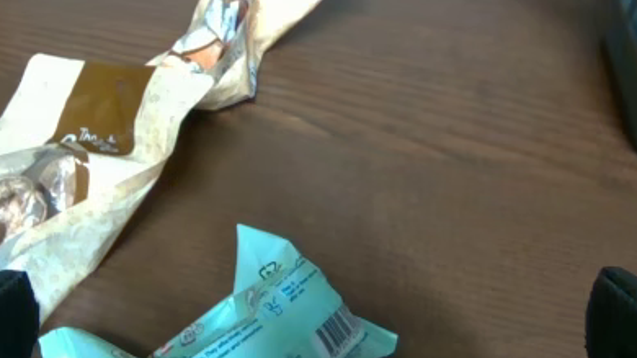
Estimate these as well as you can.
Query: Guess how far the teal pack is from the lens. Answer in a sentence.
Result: Measured from the camera, the teal pack is 0.188 meters away.
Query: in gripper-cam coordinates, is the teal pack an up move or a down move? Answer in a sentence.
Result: Judging by the wrist camera, the tool tip reaches alignment with the teal pack by moving down.
